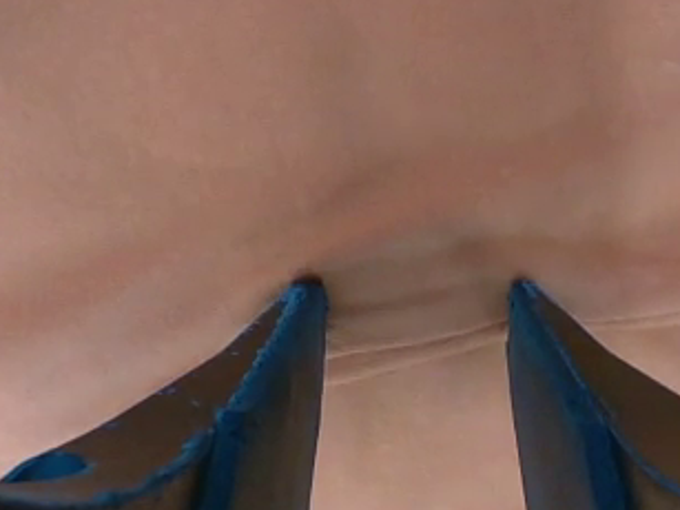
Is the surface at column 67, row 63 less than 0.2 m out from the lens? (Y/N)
Y
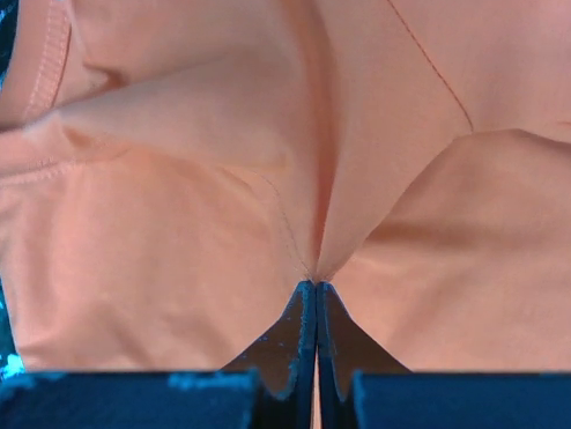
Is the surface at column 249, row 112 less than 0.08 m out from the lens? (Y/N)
N
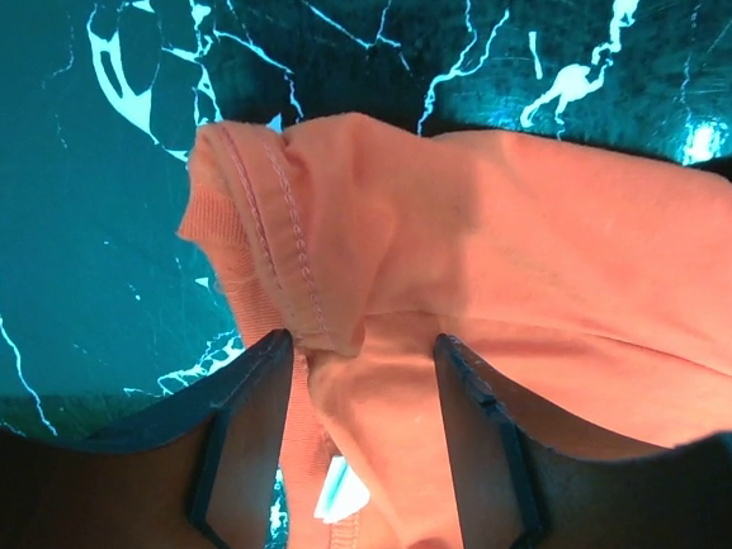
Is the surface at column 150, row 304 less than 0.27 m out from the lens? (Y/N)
Y
